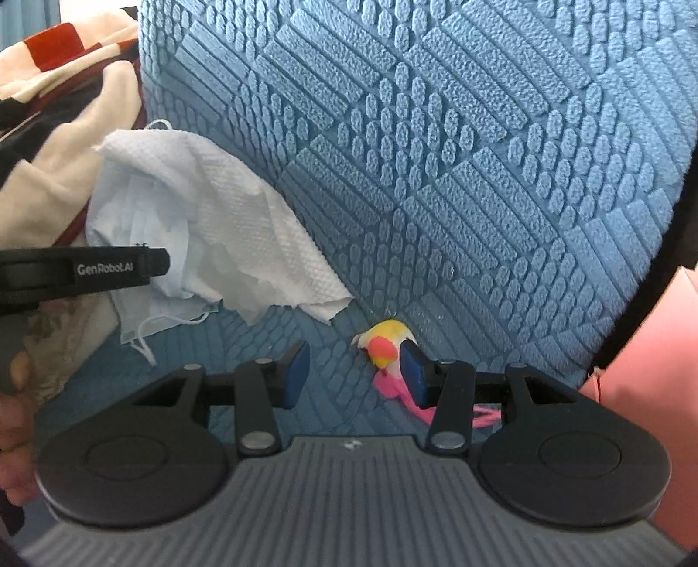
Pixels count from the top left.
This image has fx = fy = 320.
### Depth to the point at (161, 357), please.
20.3 cm

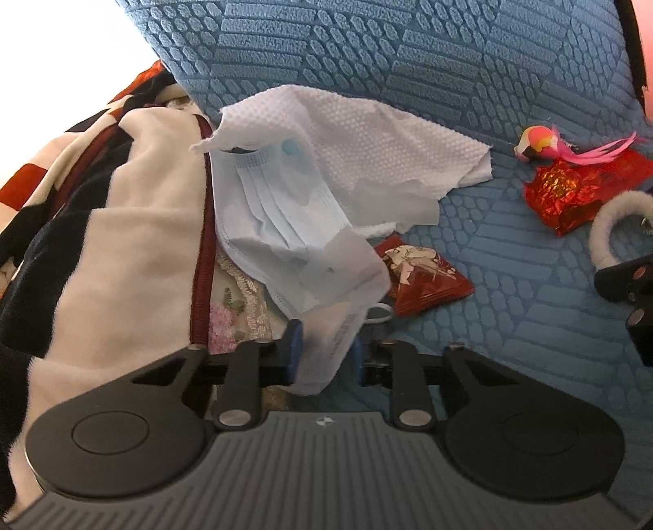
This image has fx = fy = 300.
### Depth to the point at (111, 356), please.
10.2 cm

